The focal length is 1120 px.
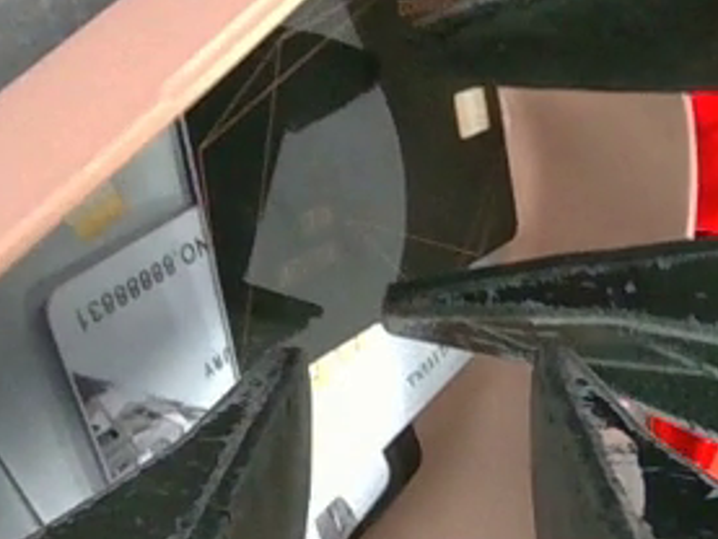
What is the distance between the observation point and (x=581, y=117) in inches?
8.76

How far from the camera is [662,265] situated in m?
0.138

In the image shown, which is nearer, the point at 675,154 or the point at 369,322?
the point at 369,322

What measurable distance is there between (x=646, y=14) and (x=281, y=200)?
0.060m

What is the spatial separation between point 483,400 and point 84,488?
8.3 cm

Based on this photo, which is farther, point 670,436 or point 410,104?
point 670,436

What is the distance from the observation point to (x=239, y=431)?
110mm

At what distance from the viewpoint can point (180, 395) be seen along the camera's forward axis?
0.508 feet

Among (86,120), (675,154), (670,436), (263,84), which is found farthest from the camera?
(670,436)

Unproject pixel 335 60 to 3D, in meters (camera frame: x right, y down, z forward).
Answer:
(-0.003, -0.033, 0.178)

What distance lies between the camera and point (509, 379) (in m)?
0.207

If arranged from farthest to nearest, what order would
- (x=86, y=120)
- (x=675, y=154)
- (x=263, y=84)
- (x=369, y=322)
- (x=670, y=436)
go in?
(x=670, y=436), (x=675, y=154), (x=369, y=322), (x=263, y=84), (x=86, y=120)

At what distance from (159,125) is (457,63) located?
7.1 cm

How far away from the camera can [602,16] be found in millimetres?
158

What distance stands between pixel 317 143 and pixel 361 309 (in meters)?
0.028

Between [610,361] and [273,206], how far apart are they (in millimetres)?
55

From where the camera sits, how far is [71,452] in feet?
0.472

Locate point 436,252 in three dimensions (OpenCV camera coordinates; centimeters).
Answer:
(1.4, -0.3, 20.2)

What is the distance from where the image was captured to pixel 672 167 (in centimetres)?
21.3

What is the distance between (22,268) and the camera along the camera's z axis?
136 millimetres

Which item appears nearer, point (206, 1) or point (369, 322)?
point (206, 1)

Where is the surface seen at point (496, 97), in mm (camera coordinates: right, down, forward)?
(28, -34, 220)
